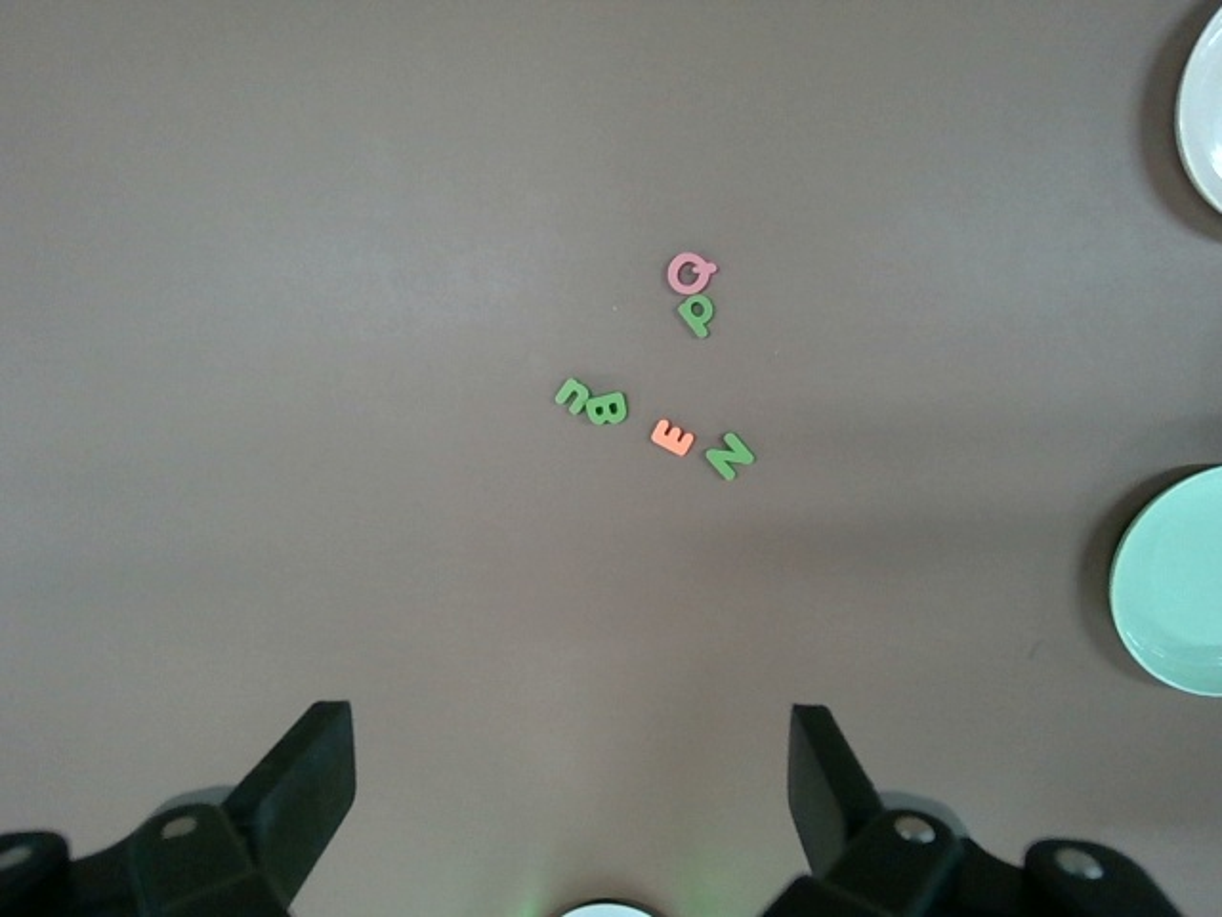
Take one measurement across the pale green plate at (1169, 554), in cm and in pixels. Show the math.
Actual span ≈ 16.1 cm
Edge pixels: (1166, 491), (1166, 681)
Span in the image = 681 - 491 = 190 px
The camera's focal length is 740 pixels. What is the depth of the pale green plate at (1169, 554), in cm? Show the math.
Depth = focal length * actual span / span in the image = 740 * 16.1 / 190 = 62.7 cm
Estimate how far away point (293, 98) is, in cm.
59.1
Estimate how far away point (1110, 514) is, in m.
0.62
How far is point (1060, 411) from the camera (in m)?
0.61
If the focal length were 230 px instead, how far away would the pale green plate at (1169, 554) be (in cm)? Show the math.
Depth = focal length * actual span / span in the image = 230 * 16.1 / 190 = 19.5 cm
